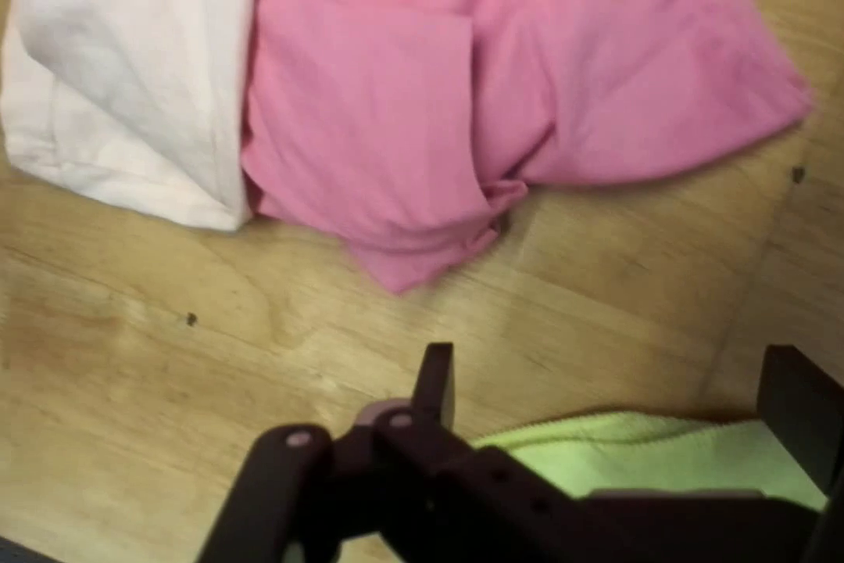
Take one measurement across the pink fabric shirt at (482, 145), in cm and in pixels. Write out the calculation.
True size ≈ 17.9 cm
Opposite edges: (243, 145), (745, 145)
Apparent size = 745 - 243 = 502 px
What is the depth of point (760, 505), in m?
0.094
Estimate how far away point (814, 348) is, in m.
0.237
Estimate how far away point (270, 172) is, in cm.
20.4
